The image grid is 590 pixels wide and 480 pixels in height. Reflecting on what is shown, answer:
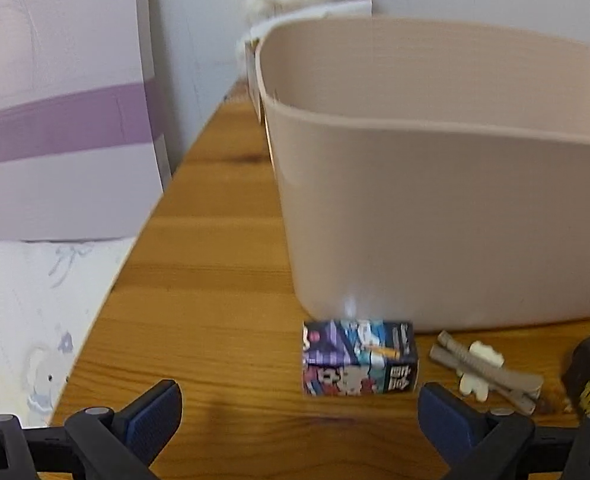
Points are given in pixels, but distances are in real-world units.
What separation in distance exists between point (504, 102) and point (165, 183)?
1.662ft

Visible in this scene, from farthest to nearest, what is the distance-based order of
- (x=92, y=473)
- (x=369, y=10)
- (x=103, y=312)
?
(x=369, y=10) → (x=103, y=312) → (x=92, y=473)

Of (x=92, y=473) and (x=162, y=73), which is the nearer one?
(x=92, y=473)

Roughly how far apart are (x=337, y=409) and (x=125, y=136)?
1.789ft

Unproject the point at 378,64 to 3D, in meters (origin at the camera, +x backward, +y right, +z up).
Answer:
(-0.302, 0.060, 0.129)

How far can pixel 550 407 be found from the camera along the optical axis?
6.86 inches

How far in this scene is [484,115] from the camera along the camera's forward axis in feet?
1.070

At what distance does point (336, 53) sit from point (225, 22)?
376 mm

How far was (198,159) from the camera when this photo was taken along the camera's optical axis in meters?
0.377

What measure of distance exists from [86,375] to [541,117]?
380 mm

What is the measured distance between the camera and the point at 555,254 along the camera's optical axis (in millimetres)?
165

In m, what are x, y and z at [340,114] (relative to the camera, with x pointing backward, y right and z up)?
(-0.325, 0.034, 0.095)

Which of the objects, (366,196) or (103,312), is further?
(103,312)

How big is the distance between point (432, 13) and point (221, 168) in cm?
42.5

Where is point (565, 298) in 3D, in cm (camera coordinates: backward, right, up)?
(-18.8, 13.4, -2.6)

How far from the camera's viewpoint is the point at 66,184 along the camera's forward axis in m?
0.650

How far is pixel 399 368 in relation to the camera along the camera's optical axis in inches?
7.03

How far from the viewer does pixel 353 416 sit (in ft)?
0.601

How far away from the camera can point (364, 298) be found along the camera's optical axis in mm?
188

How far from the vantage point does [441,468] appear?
0.522ft

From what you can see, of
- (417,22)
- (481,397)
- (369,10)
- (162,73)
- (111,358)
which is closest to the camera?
(481,397)

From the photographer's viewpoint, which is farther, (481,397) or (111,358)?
(111,358)
